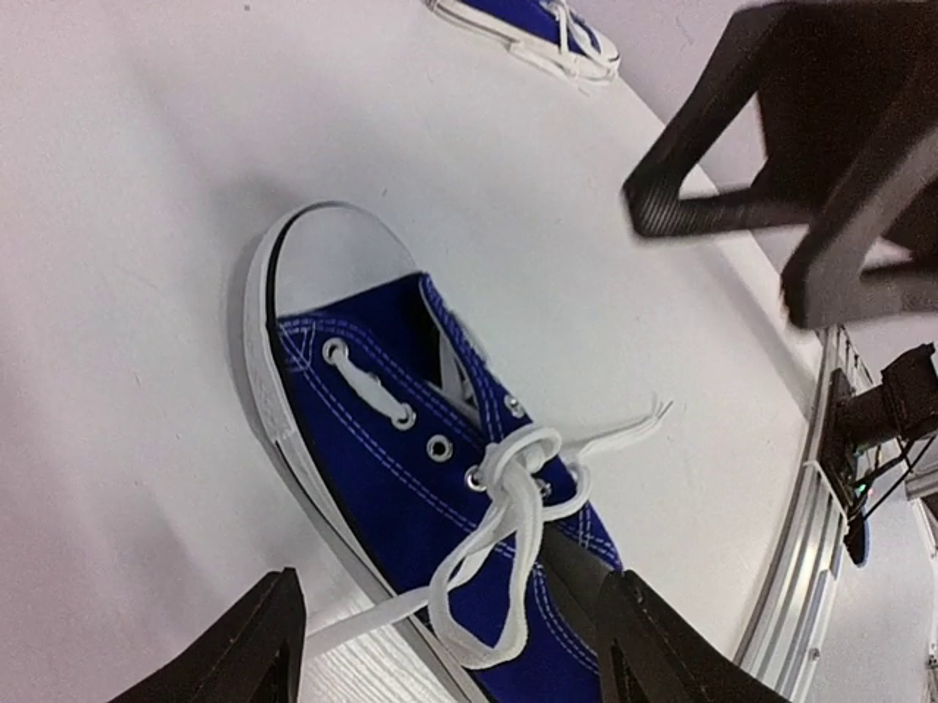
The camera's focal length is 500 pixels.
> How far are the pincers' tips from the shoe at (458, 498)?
My estimate: 7.8 cm.
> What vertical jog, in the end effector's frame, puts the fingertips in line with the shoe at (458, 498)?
The gripper should go 3.7 cm down.
